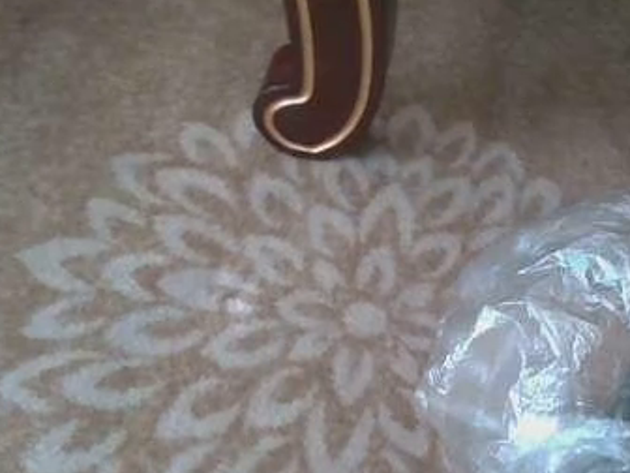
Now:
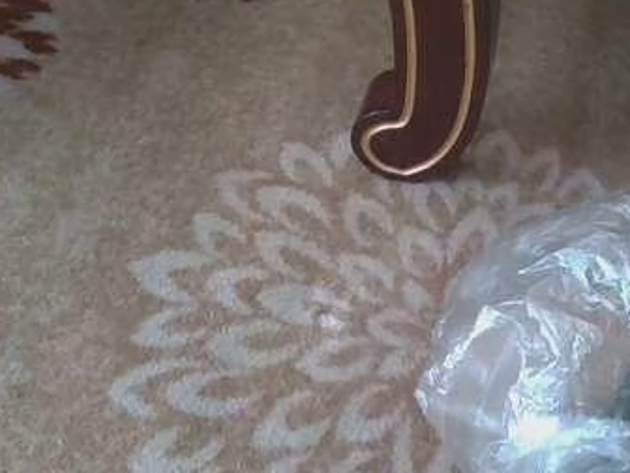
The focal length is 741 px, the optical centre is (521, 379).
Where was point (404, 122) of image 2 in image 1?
[305, 98]
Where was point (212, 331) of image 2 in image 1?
[111, 320]
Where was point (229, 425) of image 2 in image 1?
[131, 416]
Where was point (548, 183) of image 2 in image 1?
[463, 156]
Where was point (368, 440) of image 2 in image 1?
[279, 425]
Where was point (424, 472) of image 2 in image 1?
[339, 455]
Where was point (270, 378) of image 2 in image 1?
[175, 366]
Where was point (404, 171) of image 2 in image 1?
[311, 148]
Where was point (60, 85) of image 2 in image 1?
out of view
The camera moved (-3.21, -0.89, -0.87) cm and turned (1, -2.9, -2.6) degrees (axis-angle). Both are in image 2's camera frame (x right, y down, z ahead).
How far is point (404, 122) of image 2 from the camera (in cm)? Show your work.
In image 1: (305, 98)
Lens distortion: small
Corrected for the turn = (305, 98) rotated by (-1, 2.9, 2.6) degrees = (359, 108)
Shift in x = 359 - 404 = -45 px
Pixels from centre = 359 - 521 = -162 px
Depth = (focal length · move right - pixels from centre · move ahead) / shift = (741 · (-3.21) - (-162) · (-0.87)) / (-45) = (-2378.61 - 140.94) / (-45) = -2519.55 / (-45) = 56.0 cm
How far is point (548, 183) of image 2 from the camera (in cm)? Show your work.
In image 1: (463, 156)
Lens distortion: small
Corrected for the turn = (463, 156) rotated by (-1, 2.9, 2.6) degrees = (511, 169)
Shift in x = 511 - 548 = -37 px
Pixels from centre = 511 - 521 = -10 px
Depth = (focal length · move right - pixels from centre · move ahead) / shift = (741 · (-3.21) - (-10) · (-0.87)) / (-37) = (-2378.61 - 8.7) / (-37) = -2387.31 / (-37) = 64.5 cm
